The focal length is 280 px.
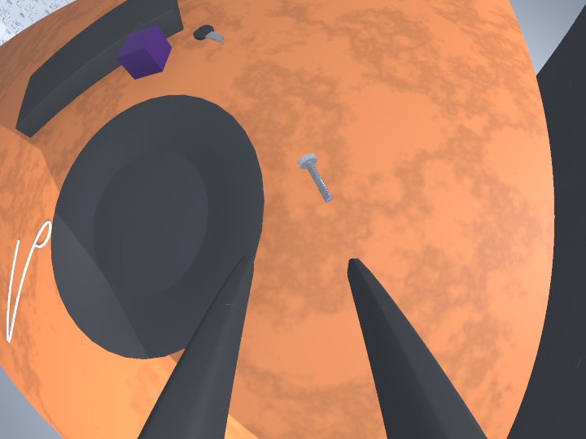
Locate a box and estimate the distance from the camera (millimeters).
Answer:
[89, 58], 216 millimeters

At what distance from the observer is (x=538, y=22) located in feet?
3.444

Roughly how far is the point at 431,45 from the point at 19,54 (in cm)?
84.8

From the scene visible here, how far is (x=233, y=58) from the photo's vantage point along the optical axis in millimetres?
214

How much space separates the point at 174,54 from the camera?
229 mm

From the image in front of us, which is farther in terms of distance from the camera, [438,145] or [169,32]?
[169,32]

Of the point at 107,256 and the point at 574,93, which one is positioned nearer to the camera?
the point at 107,256

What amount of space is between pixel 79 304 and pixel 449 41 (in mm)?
375

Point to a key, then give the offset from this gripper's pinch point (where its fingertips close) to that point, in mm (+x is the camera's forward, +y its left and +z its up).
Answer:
(207, 33), offset (99, 87, 202)

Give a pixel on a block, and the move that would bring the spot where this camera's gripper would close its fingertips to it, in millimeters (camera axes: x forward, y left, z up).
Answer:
[145, 52], offset (70, 135, 169)

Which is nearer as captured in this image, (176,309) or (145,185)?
(176,309)

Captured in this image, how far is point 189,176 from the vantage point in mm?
185

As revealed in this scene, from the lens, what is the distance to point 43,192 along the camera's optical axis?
0.216m

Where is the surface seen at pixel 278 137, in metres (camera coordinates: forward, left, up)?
(0.187, 0.010, 0.056)

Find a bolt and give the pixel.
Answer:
(309,165)

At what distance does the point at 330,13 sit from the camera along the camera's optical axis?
0.215 meters

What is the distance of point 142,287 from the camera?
170 millimetres

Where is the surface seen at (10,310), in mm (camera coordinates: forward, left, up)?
(191, 315, -101)

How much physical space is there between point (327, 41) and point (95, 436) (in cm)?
39.6

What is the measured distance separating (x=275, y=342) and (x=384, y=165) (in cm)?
12.8

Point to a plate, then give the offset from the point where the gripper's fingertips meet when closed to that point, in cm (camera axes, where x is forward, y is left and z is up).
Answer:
(155, 223), offset (5.3, 9.9, 1.8)

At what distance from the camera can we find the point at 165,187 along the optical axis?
18.6cm
